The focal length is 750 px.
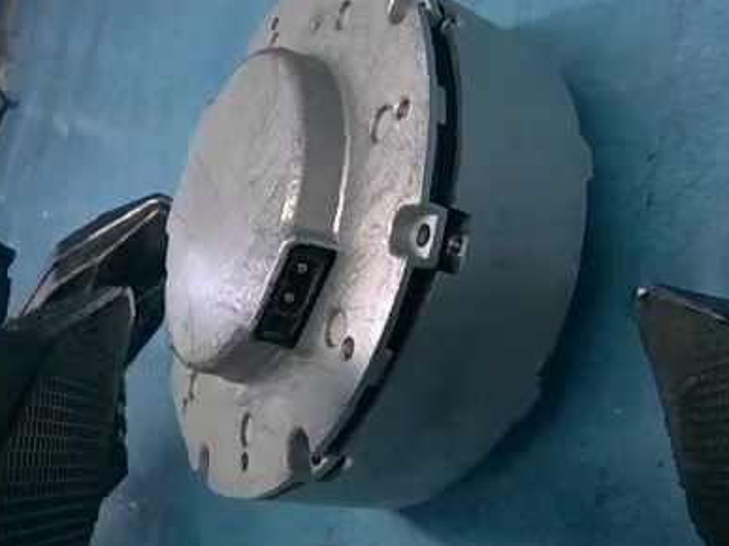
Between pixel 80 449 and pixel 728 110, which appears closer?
pixel 80 449

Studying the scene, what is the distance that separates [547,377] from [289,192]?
0.053 meters

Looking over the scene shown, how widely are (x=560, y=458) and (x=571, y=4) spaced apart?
7.9 centimetres

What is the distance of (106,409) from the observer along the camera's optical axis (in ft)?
0.291

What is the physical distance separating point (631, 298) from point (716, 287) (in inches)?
0.51

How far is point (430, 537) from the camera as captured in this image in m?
0.137

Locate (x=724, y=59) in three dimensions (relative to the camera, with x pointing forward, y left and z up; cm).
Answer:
(10.8, -5.1, 3.0)

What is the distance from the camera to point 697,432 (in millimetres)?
88

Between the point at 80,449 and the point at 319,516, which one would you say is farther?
the point at 319,516

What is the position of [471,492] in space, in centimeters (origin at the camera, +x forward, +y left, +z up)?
(13.2, -1.8, -3.7)

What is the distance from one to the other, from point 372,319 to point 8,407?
0.044 meters

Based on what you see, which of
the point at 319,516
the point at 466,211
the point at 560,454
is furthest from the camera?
the point at 319,516

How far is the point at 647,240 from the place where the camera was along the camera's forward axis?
114 millimetres

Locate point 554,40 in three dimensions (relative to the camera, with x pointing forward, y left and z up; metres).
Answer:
(0.138, -0.035, 0.043)

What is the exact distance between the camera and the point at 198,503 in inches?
8.21

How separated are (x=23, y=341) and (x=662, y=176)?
0.091 m

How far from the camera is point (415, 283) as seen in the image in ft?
0.310

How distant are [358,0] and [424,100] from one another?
0.098 ft

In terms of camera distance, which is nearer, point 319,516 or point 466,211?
point 466,211

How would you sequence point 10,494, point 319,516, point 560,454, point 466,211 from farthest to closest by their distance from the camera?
1. point 319,516
2. point 560,454
3. point 466,211
4. point 10,494

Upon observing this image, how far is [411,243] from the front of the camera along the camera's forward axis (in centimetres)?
9.3

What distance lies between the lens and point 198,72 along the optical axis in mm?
293

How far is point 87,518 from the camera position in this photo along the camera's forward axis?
83mm
